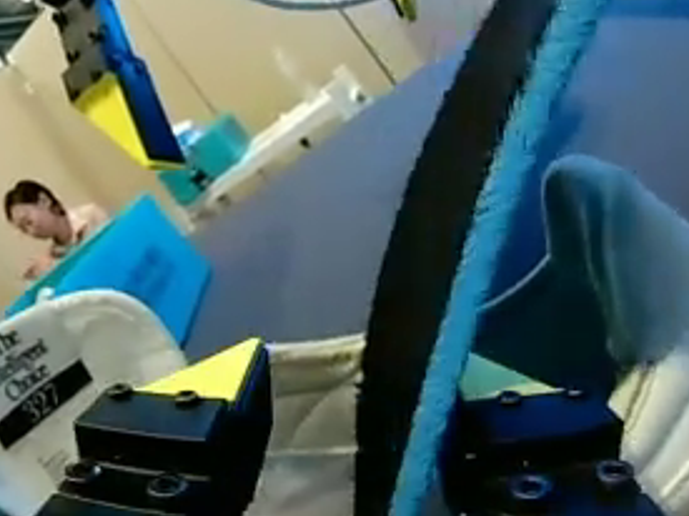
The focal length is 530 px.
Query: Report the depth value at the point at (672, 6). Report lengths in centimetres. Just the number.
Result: 39.9
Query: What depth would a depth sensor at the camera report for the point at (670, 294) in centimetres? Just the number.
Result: 8.9
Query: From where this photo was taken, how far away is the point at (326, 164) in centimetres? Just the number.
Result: 78.3
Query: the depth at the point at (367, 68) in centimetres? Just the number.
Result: 211.2
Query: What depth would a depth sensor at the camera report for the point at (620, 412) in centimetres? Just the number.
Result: 8.9
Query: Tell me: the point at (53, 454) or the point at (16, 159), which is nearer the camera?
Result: point at (53, 454)
